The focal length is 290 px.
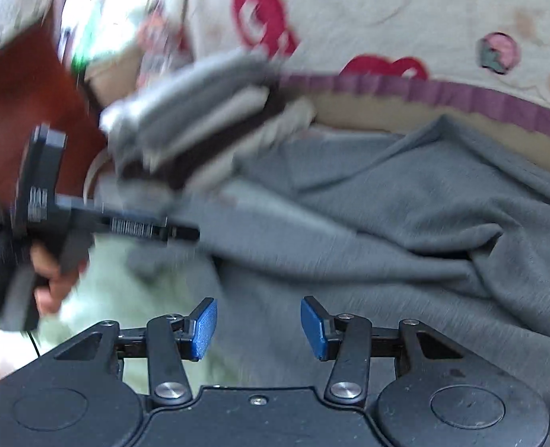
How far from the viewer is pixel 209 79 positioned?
51.1cm

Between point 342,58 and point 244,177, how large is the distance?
1.074ft

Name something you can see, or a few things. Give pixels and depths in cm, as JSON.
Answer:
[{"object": "pale green cover", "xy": [122, 292], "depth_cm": 41.6}]

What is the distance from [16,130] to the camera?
0.52m

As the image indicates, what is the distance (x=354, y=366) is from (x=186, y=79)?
0.54 m

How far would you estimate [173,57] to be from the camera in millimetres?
824

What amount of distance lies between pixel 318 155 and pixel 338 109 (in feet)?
0.63

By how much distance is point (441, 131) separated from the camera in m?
0.44

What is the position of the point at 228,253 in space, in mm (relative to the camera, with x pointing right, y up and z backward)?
(-54, -35, -341)

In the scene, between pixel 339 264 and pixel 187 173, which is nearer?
pixel 339 264

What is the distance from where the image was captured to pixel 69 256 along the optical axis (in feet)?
0.62

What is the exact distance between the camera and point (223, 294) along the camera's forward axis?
32.7 centimetres

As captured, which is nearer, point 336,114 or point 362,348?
point 362,348

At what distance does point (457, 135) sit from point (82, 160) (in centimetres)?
86.6

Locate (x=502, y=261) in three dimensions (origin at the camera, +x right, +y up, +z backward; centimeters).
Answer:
(23.6, -3.6, -24.0)

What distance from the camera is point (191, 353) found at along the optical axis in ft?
0.29

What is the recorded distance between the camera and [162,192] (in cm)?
62.7

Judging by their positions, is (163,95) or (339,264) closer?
(339,264)
